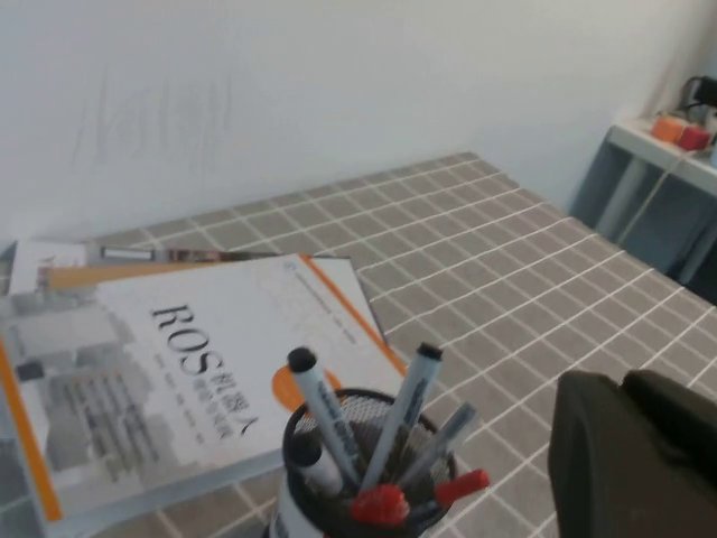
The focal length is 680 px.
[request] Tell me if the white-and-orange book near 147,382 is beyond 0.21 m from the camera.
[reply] Yes
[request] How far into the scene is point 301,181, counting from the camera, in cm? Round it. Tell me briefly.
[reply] Seen from the camera, point 301,181 lies at a depth of 74 cm.
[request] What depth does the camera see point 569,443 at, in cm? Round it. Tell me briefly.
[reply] Measured from the camera, point 569,443 is 11 cm away.
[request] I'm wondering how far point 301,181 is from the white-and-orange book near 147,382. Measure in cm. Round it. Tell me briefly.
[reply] The Euclidean distance from the white-and-orange book near 147,382 to point 301,181 measures 35 cm.
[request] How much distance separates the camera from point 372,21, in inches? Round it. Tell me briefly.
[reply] The depth of point 372,21 is 26 in.
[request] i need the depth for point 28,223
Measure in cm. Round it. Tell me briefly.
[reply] Point 28,223 is at a depth of 55 cm.
